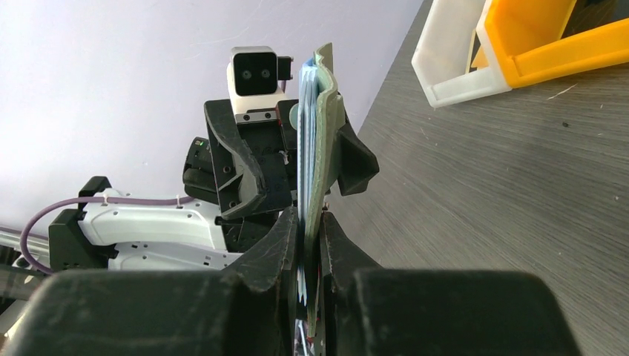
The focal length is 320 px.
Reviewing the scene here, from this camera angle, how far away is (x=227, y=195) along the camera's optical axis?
0.826ft

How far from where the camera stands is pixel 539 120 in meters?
0.295

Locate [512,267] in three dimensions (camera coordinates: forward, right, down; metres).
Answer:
(0.269, 0.166, 0.075)

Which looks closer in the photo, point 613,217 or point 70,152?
point 613,217

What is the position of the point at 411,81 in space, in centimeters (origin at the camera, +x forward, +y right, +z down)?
(56.4, 16.7, -17.1)

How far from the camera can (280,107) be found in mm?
296

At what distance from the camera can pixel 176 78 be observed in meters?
0.677

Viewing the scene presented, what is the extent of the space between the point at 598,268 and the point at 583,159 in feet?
0.276

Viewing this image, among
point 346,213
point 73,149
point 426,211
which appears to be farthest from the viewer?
point 73,149

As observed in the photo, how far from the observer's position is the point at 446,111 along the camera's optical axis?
434 millimetres

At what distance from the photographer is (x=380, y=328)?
3.1 cm

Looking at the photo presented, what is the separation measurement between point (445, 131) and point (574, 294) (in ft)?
0.813

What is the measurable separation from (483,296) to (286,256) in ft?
0.200

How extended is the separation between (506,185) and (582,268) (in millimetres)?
99

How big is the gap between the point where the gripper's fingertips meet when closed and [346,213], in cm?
47.3

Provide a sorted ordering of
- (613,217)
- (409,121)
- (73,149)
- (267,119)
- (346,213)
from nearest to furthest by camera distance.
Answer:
(613,217), (267,119), (409,121), (346,213), (73,149)

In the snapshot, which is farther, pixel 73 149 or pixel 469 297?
pixel 73 149

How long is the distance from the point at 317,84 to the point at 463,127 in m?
0.341

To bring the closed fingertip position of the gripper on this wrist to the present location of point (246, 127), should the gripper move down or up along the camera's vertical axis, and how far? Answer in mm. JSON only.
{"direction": "up", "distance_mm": 63}

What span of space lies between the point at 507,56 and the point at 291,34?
0.499 m

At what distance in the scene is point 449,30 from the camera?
405mm

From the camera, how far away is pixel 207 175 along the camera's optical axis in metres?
0.341

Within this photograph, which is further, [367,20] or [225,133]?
[367,20]

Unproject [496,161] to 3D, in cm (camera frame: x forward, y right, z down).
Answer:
(32.5, 18.4, -1.8)

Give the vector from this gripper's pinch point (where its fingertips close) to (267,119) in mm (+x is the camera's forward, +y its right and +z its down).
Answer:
(142, -41, -71)

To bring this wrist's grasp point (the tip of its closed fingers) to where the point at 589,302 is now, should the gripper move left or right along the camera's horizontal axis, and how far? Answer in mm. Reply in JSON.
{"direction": "right", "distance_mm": 184}

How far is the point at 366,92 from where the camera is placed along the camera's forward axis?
754mm
